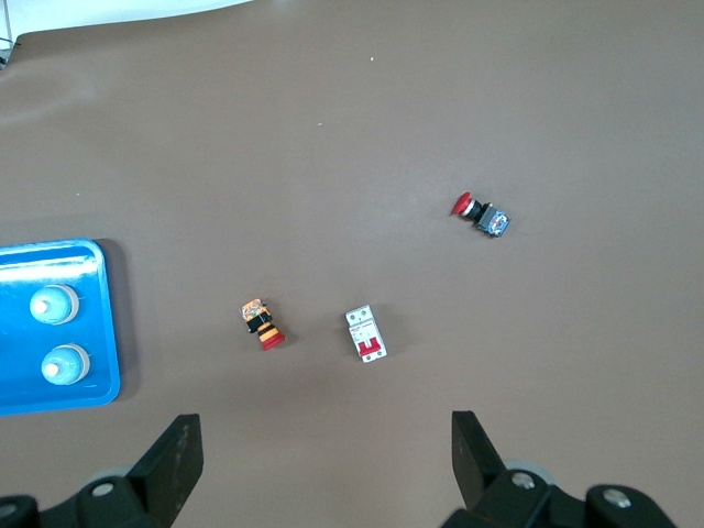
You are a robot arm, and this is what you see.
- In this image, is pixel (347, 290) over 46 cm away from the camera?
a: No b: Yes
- b: Yes
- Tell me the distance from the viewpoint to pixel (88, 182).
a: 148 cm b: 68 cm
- b: 68 cm
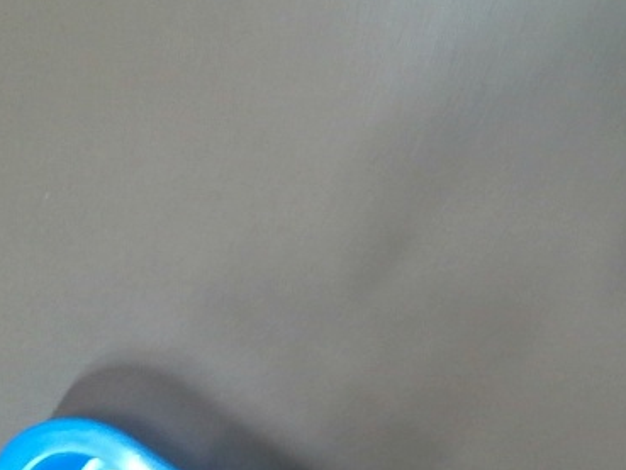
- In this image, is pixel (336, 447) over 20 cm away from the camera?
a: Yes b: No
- a: Yes
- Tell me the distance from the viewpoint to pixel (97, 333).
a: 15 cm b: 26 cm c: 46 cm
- b: 26 cm
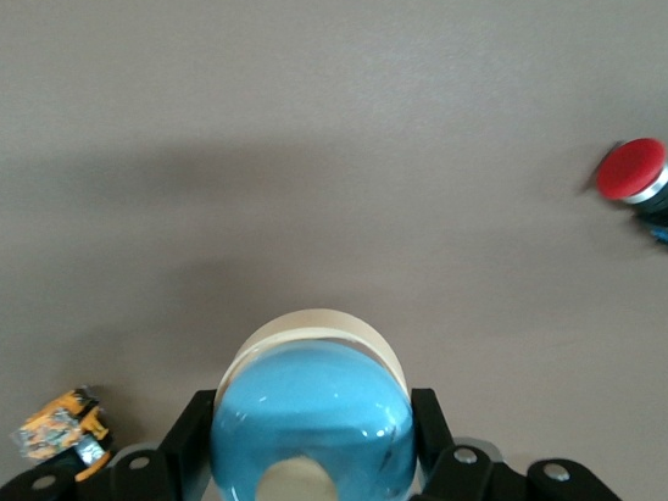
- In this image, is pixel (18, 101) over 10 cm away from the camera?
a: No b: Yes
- b: Yes
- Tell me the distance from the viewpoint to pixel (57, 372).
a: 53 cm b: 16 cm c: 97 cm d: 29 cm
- d: 29 cm
